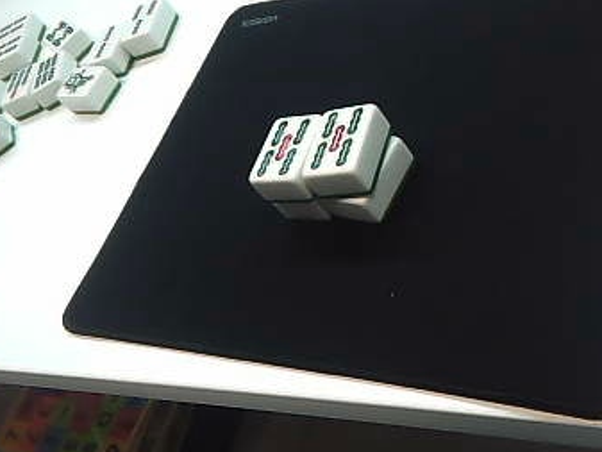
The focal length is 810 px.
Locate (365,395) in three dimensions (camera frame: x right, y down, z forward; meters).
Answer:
(0.030, 0.079, 0.374)

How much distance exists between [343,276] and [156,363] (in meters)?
0.126

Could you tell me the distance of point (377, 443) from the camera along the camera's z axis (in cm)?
124.7

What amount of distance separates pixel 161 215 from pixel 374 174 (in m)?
0.189

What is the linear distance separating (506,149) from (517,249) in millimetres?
63

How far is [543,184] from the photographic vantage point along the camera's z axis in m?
0.382

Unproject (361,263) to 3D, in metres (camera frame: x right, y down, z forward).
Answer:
(0.031, 0.019, 0.418)

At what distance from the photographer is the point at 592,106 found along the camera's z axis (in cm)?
39.4

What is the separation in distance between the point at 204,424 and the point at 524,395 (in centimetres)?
110.4

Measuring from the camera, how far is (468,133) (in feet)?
1.410

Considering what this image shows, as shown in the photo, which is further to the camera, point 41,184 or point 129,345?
point 41,184

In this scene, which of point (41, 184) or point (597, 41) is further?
point (41, 184)

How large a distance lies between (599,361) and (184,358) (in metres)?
0.231

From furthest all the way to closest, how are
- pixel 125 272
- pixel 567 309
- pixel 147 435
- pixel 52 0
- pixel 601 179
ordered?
pixel 147 435
pixel 52 0
pixel 125 272
pixel 601 179
pixel 567 309

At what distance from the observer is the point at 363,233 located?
0.430 meters

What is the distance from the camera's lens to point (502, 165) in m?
0.404

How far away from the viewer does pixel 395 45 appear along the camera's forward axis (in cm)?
51.0

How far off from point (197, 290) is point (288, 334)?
8.4 centimetres

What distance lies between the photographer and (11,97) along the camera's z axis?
74.2 centimetres

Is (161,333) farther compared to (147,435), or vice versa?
(147,435)

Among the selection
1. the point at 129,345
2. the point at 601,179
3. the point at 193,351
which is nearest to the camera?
the point at 601,179

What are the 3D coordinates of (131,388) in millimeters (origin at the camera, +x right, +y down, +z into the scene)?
(-100, 96, 479)

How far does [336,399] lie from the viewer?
383mm
